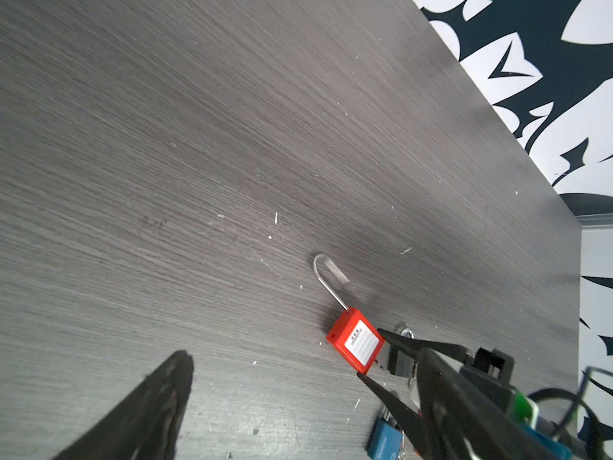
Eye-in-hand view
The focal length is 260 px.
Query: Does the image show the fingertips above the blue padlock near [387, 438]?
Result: Yes.
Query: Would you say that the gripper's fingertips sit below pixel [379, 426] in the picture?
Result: No.
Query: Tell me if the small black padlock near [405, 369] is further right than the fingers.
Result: Yes.
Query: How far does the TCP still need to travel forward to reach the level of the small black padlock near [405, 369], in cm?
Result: 13.2 cm.
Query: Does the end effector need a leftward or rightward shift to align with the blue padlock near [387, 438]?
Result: Right.
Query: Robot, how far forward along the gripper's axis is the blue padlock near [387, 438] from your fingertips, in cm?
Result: 8.4 cm.
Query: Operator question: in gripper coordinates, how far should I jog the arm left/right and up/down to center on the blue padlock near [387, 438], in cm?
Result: Right: 9.3 cm, down: 22.8 cm.
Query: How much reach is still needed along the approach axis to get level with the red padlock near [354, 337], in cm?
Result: 10.8 cm.
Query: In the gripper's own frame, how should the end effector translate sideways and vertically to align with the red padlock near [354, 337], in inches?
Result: Right: 2.0 in, down: 4.5 in.
